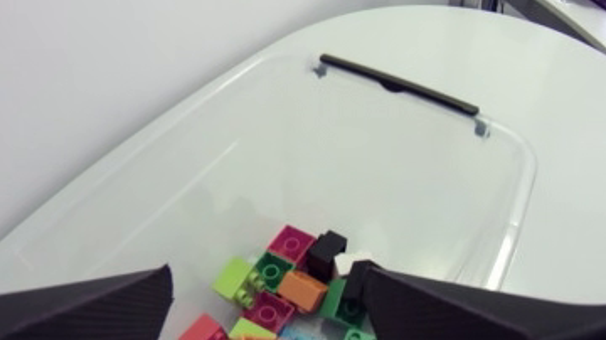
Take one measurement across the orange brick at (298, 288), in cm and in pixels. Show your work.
True size ≈ 3.5 cm
Edge pixels: (283, 278), (321, 303)
Size in the image = sqrt((321 - 283)^2 + (303 - 278)^2) = 45 px
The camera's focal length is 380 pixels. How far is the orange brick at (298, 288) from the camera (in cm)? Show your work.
Distance = focal length * true size / size in the image = 380 * 3.5 / 45 = 29.6 cm
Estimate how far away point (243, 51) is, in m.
0.61
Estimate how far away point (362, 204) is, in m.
0.28
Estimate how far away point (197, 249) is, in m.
0.26
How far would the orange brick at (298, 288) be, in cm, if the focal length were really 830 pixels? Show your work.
Distance = focal length * true size / size in the image = 830 * 3.5 / 45 = 64.6 cm
